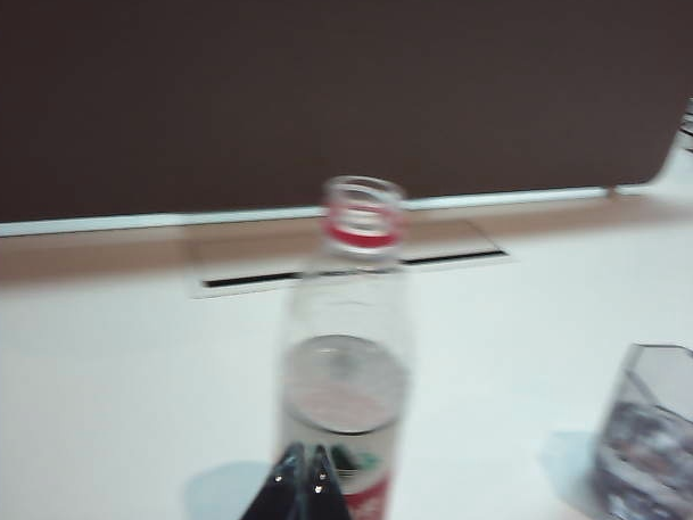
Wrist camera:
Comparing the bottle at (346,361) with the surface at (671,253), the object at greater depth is the surface at (671,253).
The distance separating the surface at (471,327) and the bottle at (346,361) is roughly 0.315 m.
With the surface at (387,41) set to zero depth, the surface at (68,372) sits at -0.160 m.
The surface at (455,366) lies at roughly 0.456 m from the camera.
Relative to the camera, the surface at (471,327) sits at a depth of 0.510 m.
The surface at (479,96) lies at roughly 0.651 m from the camera.
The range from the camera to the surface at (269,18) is 0.516 m.
